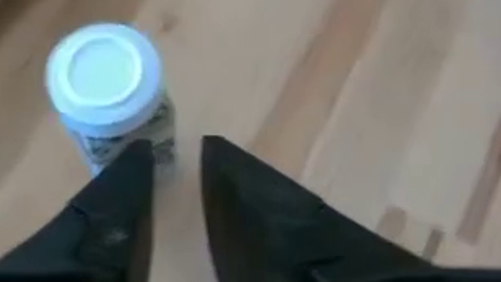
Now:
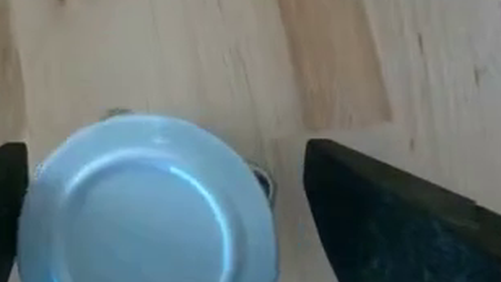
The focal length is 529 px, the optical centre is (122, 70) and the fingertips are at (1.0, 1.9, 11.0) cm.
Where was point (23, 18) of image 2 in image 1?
[138, 23]
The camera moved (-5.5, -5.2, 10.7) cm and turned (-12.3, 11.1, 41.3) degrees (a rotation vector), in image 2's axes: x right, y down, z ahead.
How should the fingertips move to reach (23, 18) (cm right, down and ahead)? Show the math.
Same point in image 1: (138, 23)
Lens distortion: small
Corrected for the turn = (138, 23) rotated by (12.3, -11.1, -41.3) degrees = (-37, -50)
Shift in y = -50 - 18 = -68 px
Pixels from centre = -50 - 70 = -120 px
Depth = (focal length · move down - pixels from centre · move ahead) / shift = (529 · (-5.2) - (-120) · 10.7) / (-68) = (-2750.8 - (-1284)) / (-68) = -1466.8 / (-68) = 21.6 cm
Right of the camera = (x - centre x) · depth / focal length = (23 - 122) · 21.6 / 529 = -4.0 cm
Down from the camera = (y - centre y) · depth / focal length = (18 - 70) · 21.6 / 529 = -2.1 cm
Offset = (right, down, depth) - fingertips = (-4.0, -2.1, 21.6) - (1.0, 1.9, 11.0) = (-5.0, -4.0, 10.6) cm
Would closing now pinch that exact spot? no
